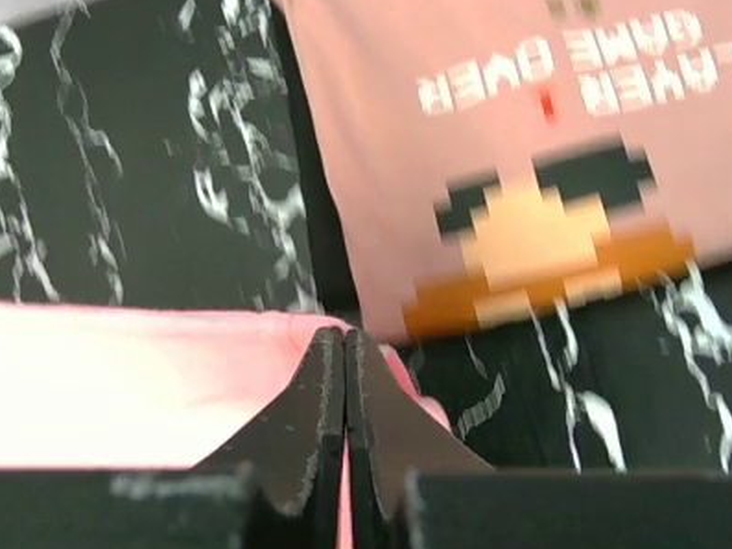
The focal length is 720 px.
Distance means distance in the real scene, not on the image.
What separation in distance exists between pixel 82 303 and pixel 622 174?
23.6 centimetres

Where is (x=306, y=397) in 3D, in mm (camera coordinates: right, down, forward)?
(-9, 18, 107)

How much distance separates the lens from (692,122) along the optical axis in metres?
0.27

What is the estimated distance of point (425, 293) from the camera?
28.2cm

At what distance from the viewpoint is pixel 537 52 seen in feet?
0.95

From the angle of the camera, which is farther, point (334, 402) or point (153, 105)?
point (153, 105)

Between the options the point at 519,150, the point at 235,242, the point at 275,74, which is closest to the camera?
the point at 519,150

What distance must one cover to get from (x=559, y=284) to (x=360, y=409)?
0.19 meters

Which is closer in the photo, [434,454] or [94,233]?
[434,454]

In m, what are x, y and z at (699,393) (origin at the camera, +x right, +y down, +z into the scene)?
(0.127, 0.045, 0.278)

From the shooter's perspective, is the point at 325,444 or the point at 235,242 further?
the point at 235,242

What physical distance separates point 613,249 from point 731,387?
2.82 inches

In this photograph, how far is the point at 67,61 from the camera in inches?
14.39

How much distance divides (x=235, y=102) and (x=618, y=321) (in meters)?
0.20

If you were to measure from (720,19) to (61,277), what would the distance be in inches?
11.92

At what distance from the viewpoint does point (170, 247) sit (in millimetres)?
326

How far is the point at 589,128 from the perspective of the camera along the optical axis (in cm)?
27.7

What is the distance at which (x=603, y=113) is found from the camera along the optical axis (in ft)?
0.91

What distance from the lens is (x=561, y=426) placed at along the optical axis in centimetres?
28.1

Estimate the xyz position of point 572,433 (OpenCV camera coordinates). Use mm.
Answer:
(79, 61, 280)

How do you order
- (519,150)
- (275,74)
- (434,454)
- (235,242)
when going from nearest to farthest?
(434,454) → (519,150) → (235,242) → (275,74)

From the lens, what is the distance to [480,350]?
294 millimetres

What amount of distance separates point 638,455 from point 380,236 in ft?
0.42
